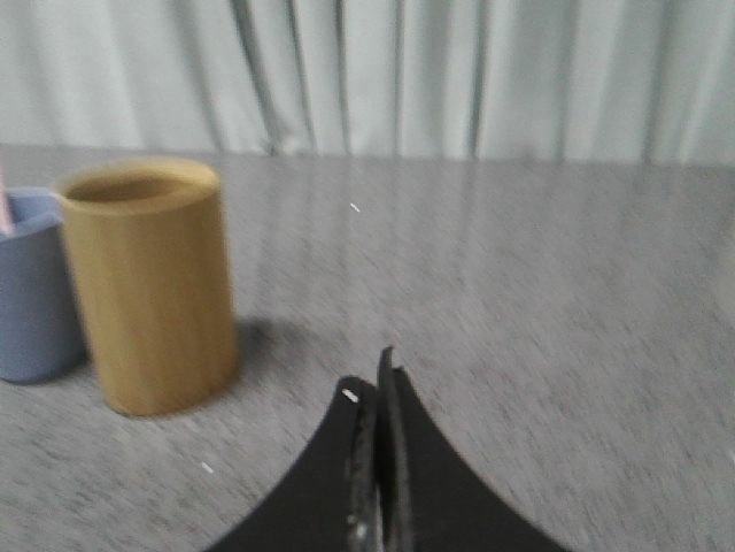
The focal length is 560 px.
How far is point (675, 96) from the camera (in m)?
0.71
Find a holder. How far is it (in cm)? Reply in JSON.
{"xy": [147, 284], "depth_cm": 28.2}
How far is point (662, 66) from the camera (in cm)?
69.5
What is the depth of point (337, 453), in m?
0.08
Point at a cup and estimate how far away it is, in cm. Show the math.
Position in the image: (32, 286)
Opposite edges: (43, 188), (43, 381)
Size in the image = 381 − 188 = 193 px
Physical size ≈ 12.0 cm
Depth = focal length × physical size ÷ size in the image = 560 × 12.0 ÷ 193 = 34.8 cm
